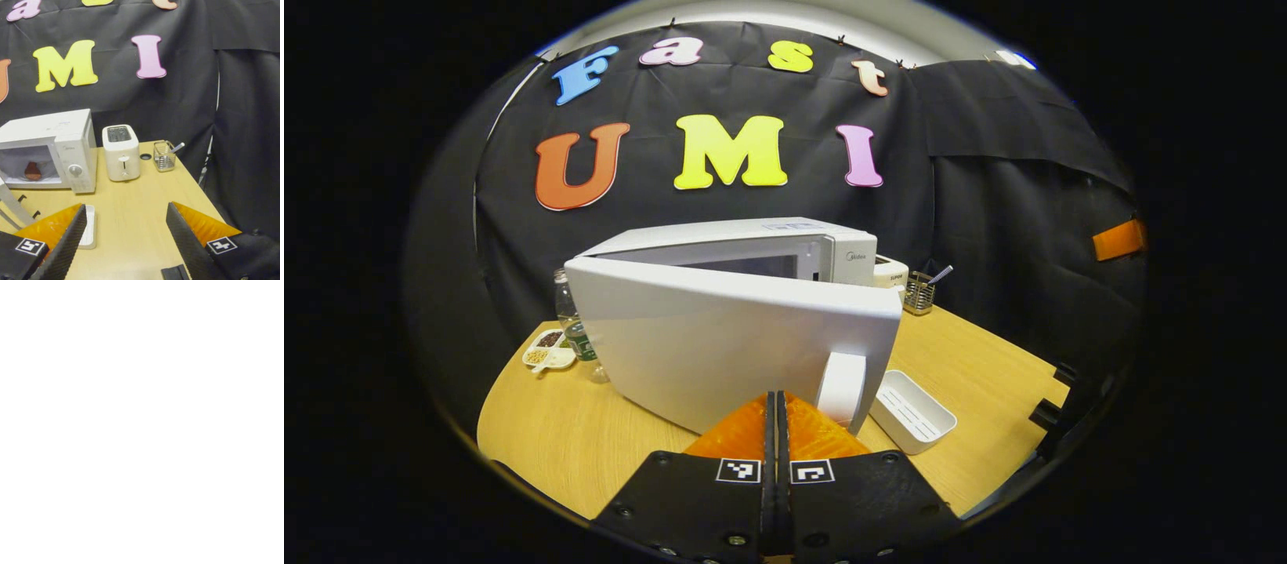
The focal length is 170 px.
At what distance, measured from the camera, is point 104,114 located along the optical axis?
2.883 ft

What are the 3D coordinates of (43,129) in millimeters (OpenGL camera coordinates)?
(-323, 44, -473)

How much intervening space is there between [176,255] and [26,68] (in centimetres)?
109.3

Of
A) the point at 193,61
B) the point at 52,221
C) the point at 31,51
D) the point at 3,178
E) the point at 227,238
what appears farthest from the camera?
the point at 193,61

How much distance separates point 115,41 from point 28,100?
1.992 ft

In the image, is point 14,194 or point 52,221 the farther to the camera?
point 14,194

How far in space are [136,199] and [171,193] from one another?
0.123 m

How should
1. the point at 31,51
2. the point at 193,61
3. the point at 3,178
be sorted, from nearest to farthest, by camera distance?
1. the point at 3,178
2. the point at 31,51
3. the point at 193,61

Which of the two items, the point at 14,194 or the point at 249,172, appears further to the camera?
the point at 249,172

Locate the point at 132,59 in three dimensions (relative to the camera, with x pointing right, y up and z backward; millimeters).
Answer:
(-27, 492, -779)

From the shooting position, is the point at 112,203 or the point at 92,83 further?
the point at 92,83

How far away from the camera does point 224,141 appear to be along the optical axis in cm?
94.5

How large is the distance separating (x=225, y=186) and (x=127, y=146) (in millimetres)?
849

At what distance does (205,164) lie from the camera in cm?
120.3

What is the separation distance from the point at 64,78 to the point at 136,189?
72.6 cm

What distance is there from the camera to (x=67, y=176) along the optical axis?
1.504ft

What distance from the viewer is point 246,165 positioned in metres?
0.777

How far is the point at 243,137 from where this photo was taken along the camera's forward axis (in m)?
0.775

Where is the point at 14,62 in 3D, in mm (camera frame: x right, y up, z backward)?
(-651, 487, -570)

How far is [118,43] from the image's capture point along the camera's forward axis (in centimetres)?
73.2

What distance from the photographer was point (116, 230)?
1.260 feet

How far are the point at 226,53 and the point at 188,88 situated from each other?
357 mm

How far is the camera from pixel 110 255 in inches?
11.84
